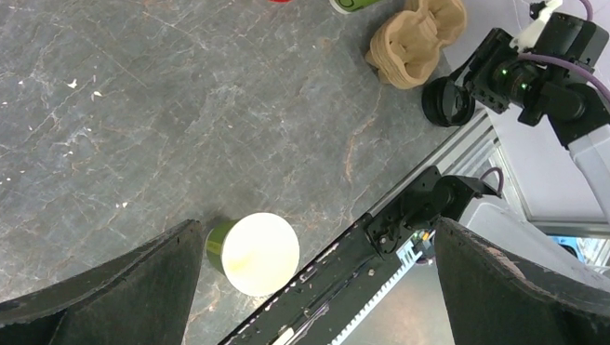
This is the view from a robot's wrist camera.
I'm trying to tell which is farther from the camera, the surface at (40, 135) or the surface at (165, 46).

surface at (165, 46)

Work out how far the surface at (286, 146) is from the camera's viewpoint. (in centimeters)

58.3

Find the distance between the surface at (286, 146) and the surface at (165, 46). (in centimeters)

20.5

Measure the straight-line distance from the surface at (40, 135) to the surface at (294, 72). (in centimeters)

33.1

The surface at (261, 238) is how far from the camera, in centimeters?

43.5

Which sits in front relative to the camera, the surface at (294, 72) or the surface at (83, 238)?

surface at (83, 238)

What distance is the surface at (97, 72) from the camera at, in centimeters?

46.5

How far apart are the surface at (97, 72) and the surface at (83, 238) in real space, point to point, in centimeters?

18.6

